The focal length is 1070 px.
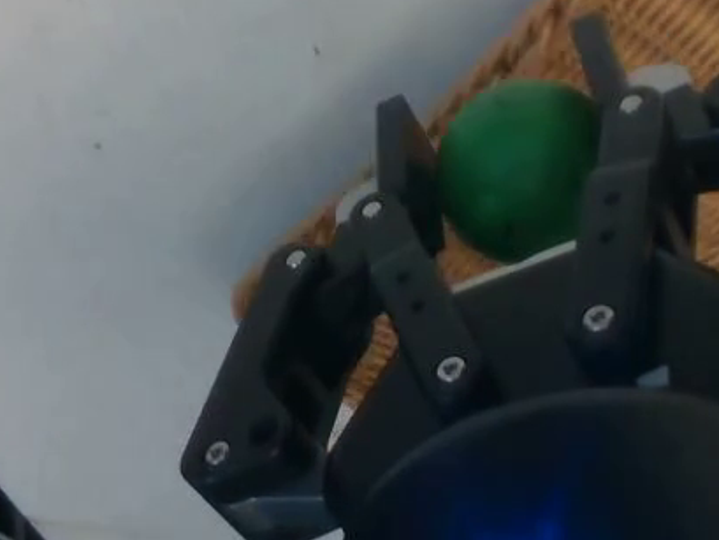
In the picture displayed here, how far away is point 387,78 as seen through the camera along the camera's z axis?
442 mm

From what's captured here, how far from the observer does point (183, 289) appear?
21.32 inches

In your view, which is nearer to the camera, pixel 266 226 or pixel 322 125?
pixel 322 125

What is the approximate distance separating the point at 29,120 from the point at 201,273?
0.363ft

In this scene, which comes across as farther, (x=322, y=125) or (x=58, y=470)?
(x=58, y=470)

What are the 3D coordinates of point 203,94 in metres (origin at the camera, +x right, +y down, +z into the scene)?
(-0.067, -0.075, 0.458)

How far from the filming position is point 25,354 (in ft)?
1.930

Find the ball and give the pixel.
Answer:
(515, 164)

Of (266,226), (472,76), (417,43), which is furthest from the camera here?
(266,226)

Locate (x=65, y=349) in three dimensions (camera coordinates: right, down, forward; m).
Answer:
(-0.159, 0.043, 0.583)

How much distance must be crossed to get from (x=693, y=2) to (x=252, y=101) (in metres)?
0.183

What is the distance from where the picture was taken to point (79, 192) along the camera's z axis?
1.655 feet

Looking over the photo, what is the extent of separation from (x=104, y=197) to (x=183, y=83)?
0.264 ft

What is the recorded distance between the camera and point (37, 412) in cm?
62.3

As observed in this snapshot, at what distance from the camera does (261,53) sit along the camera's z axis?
44.1 centimetres

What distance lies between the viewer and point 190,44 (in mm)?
442

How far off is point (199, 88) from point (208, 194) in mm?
58

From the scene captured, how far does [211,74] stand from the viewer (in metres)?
0.451
